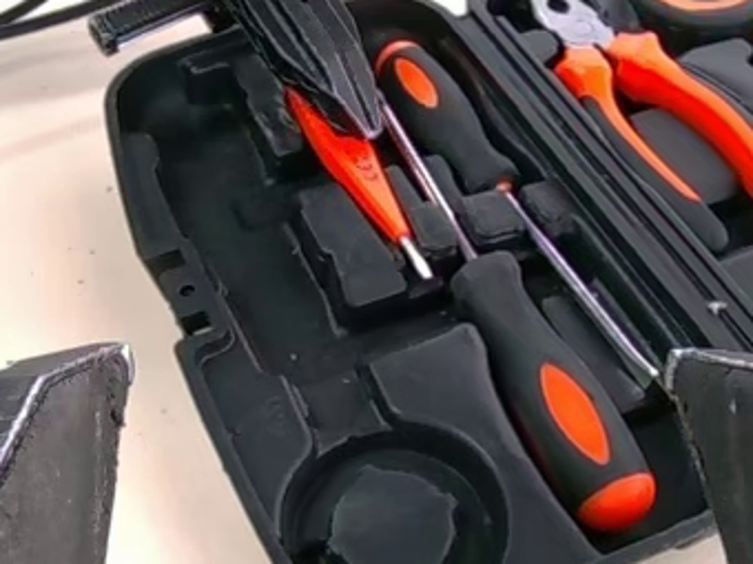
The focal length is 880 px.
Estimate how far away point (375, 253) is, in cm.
27.8
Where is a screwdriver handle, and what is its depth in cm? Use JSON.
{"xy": [579, 439], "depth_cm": 23.3}
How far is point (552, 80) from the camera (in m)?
0.314
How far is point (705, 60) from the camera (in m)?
0.325
